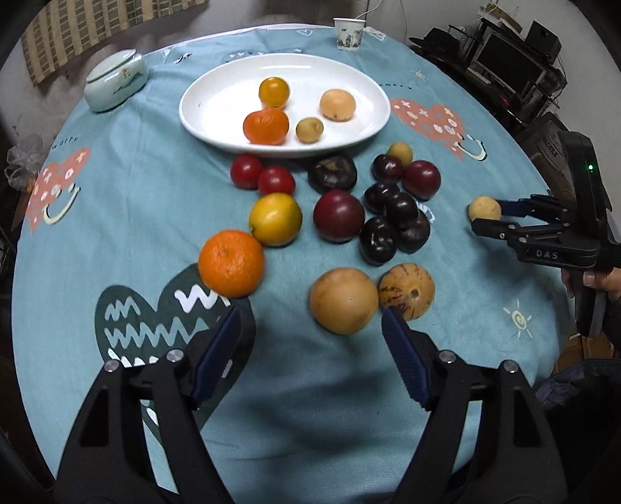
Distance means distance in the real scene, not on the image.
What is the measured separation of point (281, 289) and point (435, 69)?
0.61m

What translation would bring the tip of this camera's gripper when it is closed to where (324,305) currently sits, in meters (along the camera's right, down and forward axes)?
(0.009, 0.002, 0.014)

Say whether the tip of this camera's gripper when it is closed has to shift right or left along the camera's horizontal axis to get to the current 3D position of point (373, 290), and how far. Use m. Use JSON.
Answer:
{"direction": "right", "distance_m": 0.041}

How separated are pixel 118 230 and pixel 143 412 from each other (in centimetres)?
15.9

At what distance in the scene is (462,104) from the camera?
1.129 feet

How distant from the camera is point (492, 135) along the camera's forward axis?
12.47 inches

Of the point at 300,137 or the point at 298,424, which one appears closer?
the point at 298,424

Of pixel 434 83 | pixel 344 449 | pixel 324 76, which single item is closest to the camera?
pixel 344 449

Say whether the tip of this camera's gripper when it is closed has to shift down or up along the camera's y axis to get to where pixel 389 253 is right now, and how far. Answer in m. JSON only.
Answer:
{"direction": "up", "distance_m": 0.029}

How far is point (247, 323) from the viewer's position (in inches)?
6.09

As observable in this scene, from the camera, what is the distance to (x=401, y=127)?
0.27 metres

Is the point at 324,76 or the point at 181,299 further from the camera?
the point at 324,76

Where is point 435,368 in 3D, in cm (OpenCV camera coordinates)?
(4.5, 4.4, 7.0)

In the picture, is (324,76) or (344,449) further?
(324,76)

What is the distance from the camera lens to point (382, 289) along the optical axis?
6.22 inches

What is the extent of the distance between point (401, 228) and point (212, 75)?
316 mm

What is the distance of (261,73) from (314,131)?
0.18 meters

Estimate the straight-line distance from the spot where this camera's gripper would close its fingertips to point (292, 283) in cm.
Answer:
4.4

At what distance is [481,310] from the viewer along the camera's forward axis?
0.582ft

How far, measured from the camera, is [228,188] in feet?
0.66

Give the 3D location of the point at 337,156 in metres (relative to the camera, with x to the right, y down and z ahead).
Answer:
(0.025, -0.082, 0.206)

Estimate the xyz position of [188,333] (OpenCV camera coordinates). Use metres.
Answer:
(-0.086, 0.062, 0.146)

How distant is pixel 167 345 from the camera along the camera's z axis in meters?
0.14

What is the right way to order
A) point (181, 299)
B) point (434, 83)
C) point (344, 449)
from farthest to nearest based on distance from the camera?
1. point (434, 83)
2. point (181, 299)
3. point (344, 449)

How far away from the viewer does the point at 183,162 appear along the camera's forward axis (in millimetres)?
210

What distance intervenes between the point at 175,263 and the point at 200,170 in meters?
0.10

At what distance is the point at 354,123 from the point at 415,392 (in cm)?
27.1
